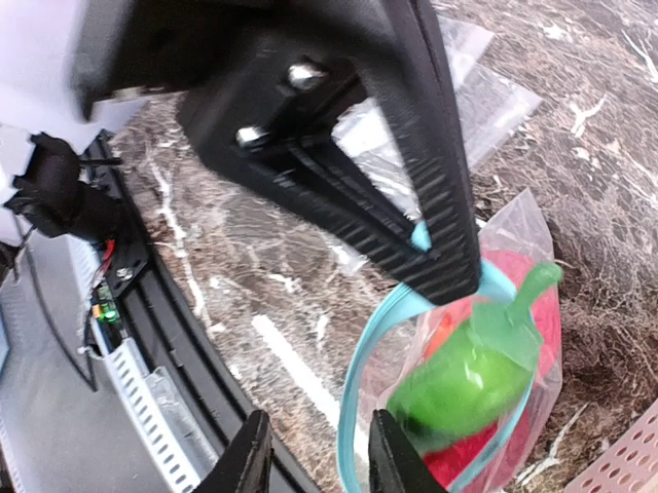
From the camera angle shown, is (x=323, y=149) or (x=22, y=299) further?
(x=22, y=299)

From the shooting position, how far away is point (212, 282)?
303mm

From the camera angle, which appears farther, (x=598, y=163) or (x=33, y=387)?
(x=33, y=387)

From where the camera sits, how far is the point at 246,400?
257mm

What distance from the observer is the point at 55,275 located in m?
0.403

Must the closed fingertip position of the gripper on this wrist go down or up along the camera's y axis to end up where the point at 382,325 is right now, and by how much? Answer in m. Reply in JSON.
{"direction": "up", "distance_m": 0.027}

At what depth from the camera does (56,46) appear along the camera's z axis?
342 millimetres

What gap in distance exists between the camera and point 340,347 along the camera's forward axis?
0.812ft

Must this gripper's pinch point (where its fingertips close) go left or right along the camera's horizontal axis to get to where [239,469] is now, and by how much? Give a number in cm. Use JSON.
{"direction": "left", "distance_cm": 1.7}

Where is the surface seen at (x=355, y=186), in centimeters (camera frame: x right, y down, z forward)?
(1.0, -1.7, 9.6)

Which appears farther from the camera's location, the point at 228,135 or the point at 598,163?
the point at 598,163

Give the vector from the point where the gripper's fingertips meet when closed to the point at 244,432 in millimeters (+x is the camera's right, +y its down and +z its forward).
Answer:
(-19, -6, -16)

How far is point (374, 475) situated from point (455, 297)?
5.4cm

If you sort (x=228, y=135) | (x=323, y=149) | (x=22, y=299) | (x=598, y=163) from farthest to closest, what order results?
1. (x=22, y=299)
2. (x=598, y=163)
3. (x=323, y=149)
4. (x=228, y=135)

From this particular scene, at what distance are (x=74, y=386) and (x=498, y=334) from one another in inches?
17.34

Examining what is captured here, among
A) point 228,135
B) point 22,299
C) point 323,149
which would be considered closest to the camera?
point 228,135

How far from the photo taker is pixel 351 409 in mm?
117

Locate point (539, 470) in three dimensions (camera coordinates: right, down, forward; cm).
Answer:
(14.7, 14.9, 17.1)

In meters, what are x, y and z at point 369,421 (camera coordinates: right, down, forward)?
(0.035, 0.120, 0.221)

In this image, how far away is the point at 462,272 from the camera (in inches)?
3.05

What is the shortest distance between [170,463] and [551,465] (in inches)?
12.09

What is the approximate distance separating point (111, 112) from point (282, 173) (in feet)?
1.807

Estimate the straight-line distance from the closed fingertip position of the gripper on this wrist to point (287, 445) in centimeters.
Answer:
17.3

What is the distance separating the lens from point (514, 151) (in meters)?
0.247

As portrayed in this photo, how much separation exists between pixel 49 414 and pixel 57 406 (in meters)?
0.025

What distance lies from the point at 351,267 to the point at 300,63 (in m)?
0.209

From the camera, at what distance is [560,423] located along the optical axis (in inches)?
6.95
